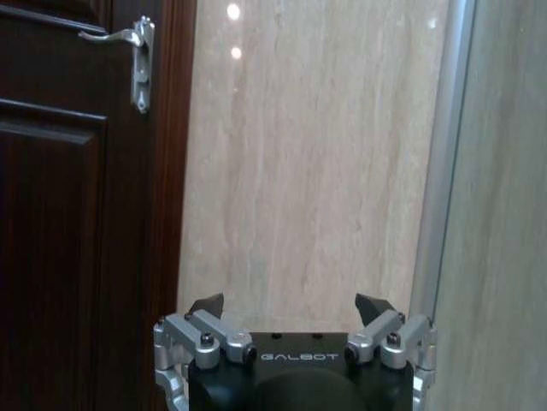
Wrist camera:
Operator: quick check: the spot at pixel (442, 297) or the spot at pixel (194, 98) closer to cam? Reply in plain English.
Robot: The spot at pixel (194, 98), it seems.
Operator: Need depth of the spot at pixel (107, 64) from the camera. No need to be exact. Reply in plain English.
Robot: The camera is 593 millimeters from the spot at pixel (107, 64).
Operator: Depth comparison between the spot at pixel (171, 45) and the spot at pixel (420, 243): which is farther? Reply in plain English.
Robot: I think the spot at pixel (420, 243).
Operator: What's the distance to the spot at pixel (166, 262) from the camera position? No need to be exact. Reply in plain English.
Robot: Around 526 millimeters.
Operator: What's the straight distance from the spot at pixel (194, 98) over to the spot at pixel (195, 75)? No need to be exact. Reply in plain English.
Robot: That's roughly 31 millimeters.
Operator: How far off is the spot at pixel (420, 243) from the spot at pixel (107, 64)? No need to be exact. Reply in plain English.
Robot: About 750 millimeters, straight-line.
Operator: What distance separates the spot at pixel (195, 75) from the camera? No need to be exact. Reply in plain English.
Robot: 527 millimeters from the camera.
